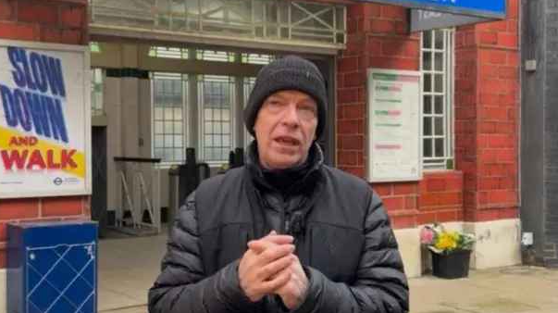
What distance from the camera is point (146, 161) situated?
11.6m

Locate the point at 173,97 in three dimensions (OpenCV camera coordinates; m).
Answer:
(-1.91, -1.06, 13.74)

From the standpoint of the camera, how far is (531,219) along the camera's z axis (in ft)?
32.1

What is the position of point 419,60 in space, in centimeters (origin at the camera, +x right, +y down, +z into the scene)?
(161, -110, 869)

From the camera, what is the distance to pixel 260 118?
2319mm

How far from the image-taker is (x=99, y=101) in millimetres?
12224

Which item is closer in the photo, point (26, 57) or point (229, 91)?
point (26, 57)

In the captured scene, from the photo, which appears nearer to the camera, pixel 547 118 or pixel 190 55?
pixel 547 118

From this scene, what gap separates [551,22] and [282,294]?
861 centimetres

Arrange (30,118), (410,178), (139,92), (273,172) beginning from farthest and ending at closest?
(139,92), (410,178), (30,118), (273,172)

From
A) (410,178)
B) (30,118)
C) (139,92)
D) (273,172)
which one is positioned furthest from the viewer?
(139,92)

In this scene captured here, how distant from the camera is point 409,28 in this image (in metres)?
8.55

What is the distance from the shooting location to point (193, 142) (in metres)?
14.1

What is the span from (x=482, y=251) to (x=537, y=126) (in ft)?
5.80

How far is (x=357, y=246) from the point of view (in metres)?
2.28

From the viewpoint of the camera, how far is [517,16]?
9.75 metres

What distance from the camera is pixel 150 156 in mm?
13132

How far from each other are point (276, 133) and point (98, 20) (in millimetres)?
4900

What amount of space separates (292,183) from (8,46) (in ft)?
14.0

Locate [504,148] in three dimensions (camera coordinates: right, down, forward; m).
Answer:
(2.88, -0.10, 9.65)

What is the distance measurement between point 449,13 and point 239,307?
5686mm

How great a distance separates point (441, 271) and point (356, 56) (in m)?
2.69
